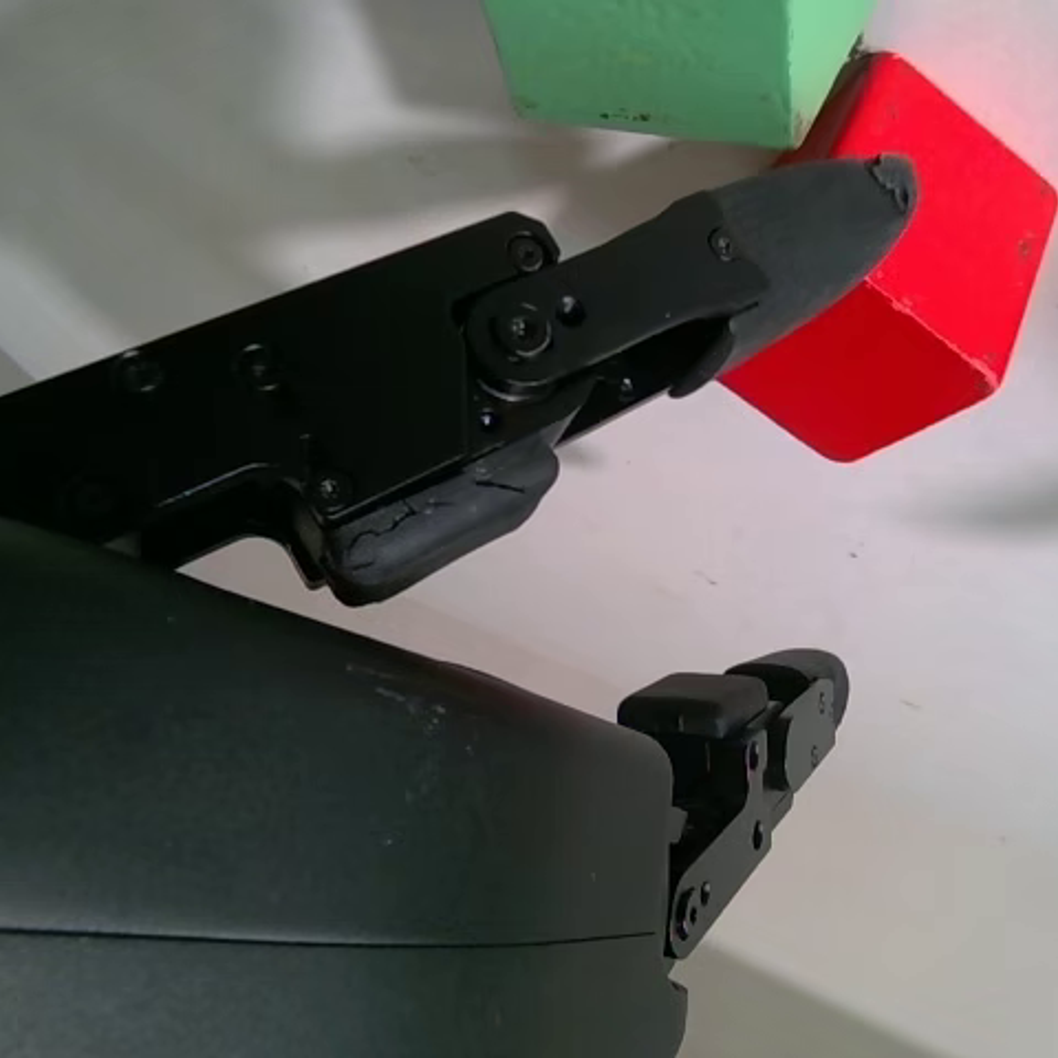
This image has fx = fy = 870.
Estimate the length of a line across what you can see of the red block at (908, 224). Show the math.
Real size ≈ 7.1 cm
Edge pixels: (835, 459), (948, 98)
Apparent size = √((948 − 835)² + (459 − 98)²) = 378 px
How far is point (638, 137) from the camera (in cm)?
20.0
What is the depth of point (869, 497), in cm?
28.6
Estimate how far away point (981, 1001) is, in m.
0.717
